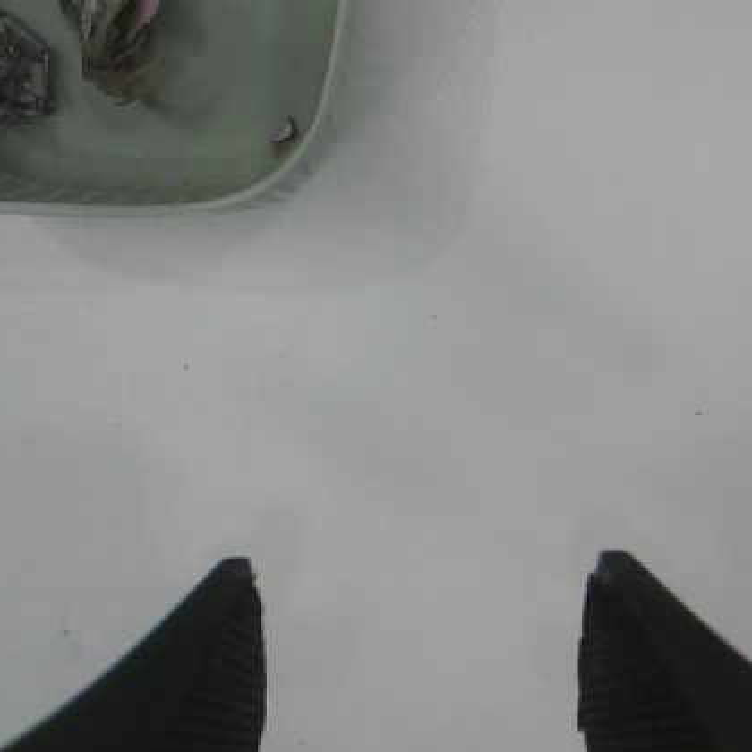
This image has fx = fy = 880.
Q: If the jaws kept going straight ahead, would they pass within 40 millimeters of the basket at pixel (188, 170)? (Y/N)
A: N
